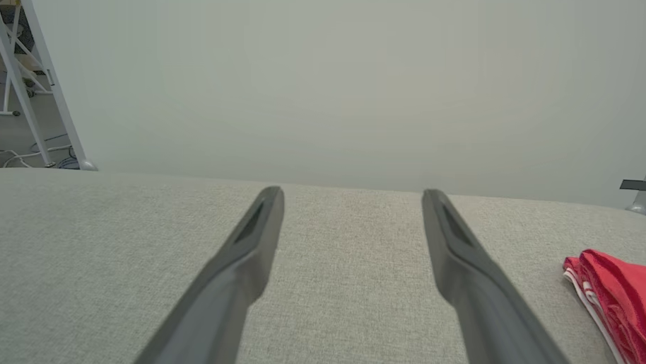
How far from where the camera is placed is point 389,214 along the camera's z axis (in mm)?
398

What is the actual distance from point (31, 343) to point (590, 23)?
2.485 feet

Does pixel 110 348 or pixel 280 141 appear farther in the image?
pixel 280 141

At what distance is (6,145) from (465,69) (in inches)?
81.07

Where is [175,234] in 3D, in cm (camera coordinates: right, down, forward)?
(-14.9, 5.3, 36.2)

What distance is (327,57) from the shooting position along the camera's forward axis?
1.980 feet

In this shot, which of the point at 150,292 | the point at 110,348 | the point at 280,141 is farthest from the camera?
the point at 280,141

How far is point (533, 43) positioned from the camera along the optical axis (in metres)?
0.525

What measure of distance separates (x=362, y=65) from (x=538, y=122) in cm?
32.6

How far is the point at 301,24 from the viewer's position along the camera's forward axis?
1.920ft

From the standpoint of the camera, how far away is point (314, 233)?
0.362 meters

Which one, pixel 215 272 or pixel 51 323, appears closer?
pixel 215 272

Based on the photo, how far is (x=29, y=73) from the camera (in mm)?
2446

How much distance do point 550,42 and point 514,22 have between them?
68 millimetres

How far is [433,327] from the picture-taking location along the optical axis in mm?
257

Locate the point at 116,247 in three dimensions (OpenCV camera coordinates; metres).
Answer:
(-0.199, 0.063, 0.346)

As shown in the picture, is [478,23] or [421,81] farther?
[421,81]

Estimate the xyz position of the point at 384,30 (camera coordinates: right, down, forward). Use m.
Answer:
(0.101, -0.253, 0.562)

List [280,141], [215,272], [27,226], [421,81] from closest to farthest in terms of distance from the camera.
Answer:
[215,272] → [27,226] → [421,81] → [280,141]

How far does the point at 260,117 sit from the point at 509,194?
1.683ft

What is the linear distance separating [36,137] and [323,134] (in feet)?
4.416

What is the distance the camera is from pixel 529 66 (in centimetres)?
54.3

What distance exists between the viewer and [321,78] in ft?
2.054
